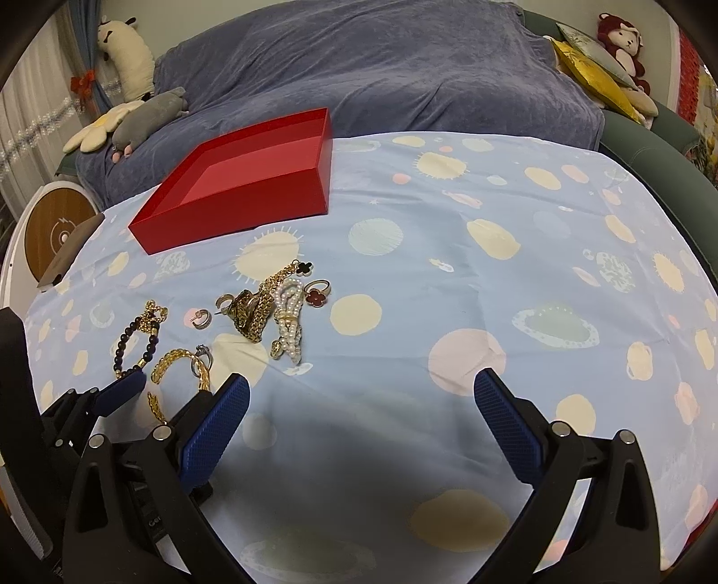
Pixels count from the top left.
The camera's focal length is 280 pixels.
Compare pixel [254, 342] with pixel [338, 116]: which one is closer to the camera? Use a full sentence.
Answer: In the comparison between pixel [254, 342] and pixel [338, 116], the closer to the camera is pixel [254, 342].
Tell me how far into the scene pixel [466, 161] sits, measured from the camera. Use a full sentence.
Answer: The depth of pixel [466, 161] is 0.307 m.
Find the distance between pixel [494, 280] and the camera. Use a full sentence.
Answer: Seen from the camera, pixel [494, 280] lies at a depth of 0.186 m.
What's the range from the camera to pixel [421, 434]? Use a full sentence.
Answer: Pixel [421, 434] has a depth from the camera of 0.131 m.
Please determine how far apart pixel [562, 232] and pixel [338, 116] are. Use a full sentence.
Answer: From pixel [562, 232] to pixel [338, 116] it is 0.721 m.
camera to pixel [562, 232] distance pls
Use a full sentence.
Answer: The distance from the camera to pixel [562, 232] is 0.213 m.
Tell me the distance from the viewpoint to pixel [532, 156]. Use a full sentence.
Answer: The distance from the camera to pixel [532, 156] is 0.310 m.
